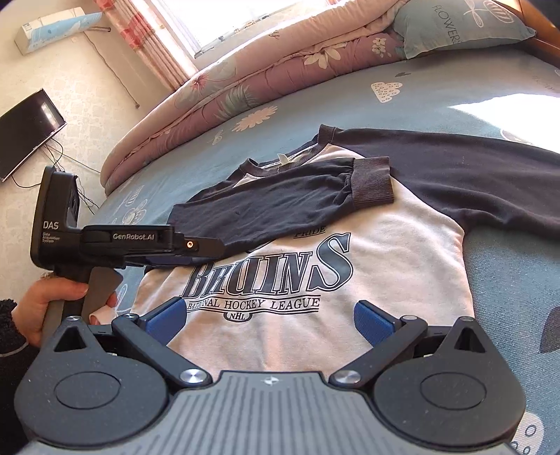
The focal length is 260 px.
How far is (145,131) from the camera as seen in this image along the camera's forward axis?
102.3 centimetres

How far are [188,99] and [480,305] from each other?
3.392ft

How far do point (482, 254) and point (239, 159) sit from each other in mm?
488

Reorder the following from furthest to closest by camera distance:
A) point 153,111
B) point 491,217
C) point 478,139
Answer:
point 153,111 > point 478,139 > point 491,217

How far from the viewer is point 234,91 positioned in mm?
795

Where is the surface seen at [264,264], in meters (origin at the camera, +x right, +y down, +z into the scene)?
(-0.008, 0.026, 0.286)

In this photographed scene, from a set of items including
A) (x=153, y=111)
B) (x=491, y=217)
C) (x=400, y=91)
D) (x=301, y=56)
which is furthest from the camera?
(x=153, y=111)

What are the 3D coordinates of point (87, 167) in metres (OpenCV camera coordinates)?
(-1.482, -0.593, 1.657)

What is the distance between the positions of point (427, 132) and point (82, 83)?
8.712 feet

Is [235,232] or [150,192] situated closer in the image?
[235,232]

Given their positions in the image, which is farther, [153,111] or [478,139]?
[153,111]

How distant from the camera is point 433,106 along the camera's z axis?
33.1 cm

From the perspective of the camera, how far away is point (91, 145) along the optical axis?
5.564 feet

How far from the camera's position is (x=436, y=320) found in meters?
0.157

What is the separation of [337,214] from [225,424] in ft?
0.830

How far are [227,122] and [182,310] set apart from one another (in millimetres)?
877

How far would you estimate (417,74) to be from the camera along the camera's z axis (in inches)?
17.27

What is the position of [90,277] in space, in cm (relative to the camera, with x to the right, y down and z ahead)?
(-16.3, 3.3, 19.2)

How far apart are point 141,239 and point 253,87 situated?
0.775 meters

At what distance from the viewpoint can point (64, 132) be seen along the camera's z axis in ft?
4.803

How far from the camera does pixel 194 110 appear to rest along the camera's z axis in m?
0.892

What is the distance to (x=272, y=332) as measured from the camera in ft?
0.735
